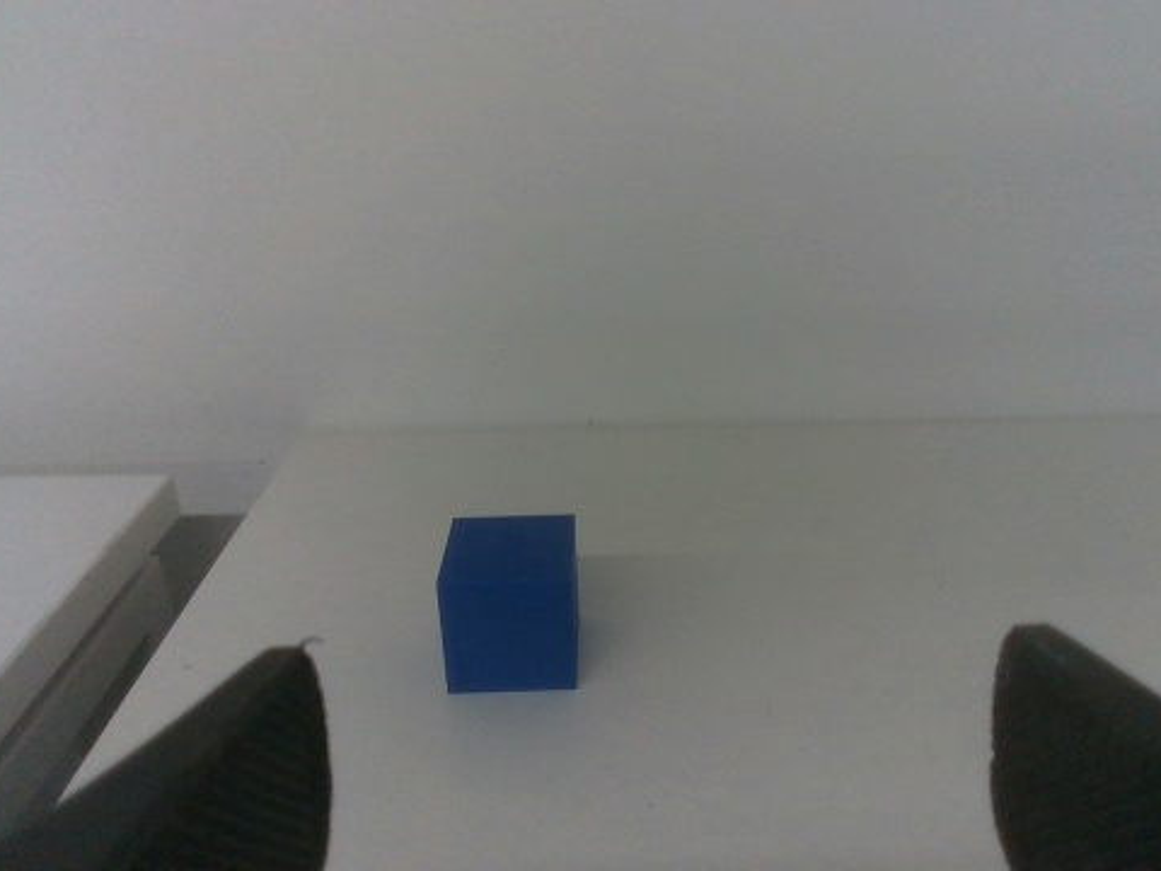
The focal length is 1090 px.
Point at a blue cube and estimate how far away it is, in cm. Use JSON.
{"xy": [509, 560], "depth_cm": 41.7}
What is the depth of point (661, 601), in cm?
48.2
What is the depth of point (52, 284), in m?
0.614
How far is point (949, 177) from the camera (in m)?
0.584
